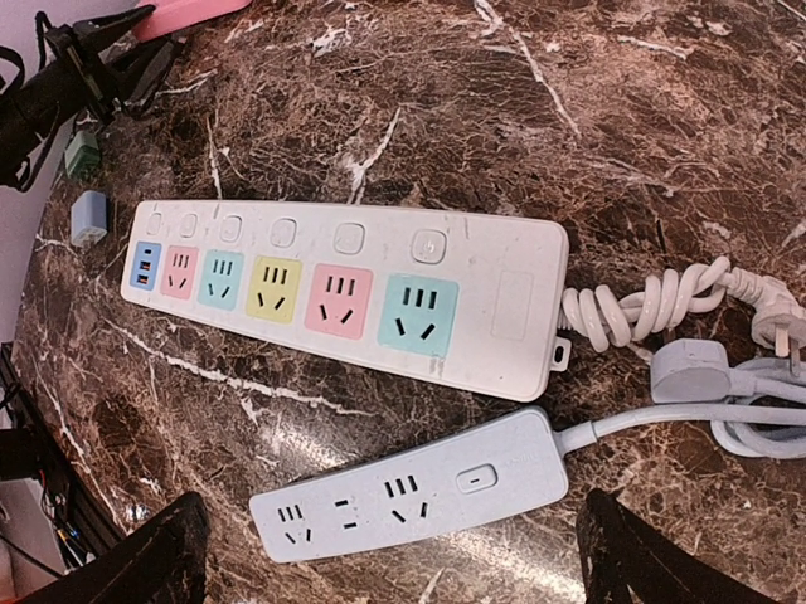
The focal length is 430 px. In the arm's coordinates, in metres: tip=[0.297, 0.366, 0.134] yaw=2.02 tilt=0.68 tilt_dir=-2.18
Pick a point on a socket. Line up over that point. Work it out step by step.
Socket: at (496, 471)
Spot straight below the gripper: (472, 447)
Error right in the picture ≈ 0.010 m
Error up in the picture ≈ -0.011 m
Picture right, in the arm's axes = (cos(yaw), sin(yaw)) = (cos(2.02), sin(2.02)) = (-0.434, 0.901)
Picture up, in the arm's axes = (-sin(yaw), cos(yaw)) = (-0.901, -0.434)
Move = error right × picture right + error up × picture up = 0.010 × (-0.434, 0.901) + (-0.011) × (-0.901, -0.434) = (0.006, 0.014) m
Goal = tip + move = (0.297, 0.366) + (0.006, 0.014) = (0.303, 0.380) m
Length of the move = √(0.006² + 0.014²) = 0.015 m
Already lined up (within 0.02 m)? 0.015 < 0.02, so yes
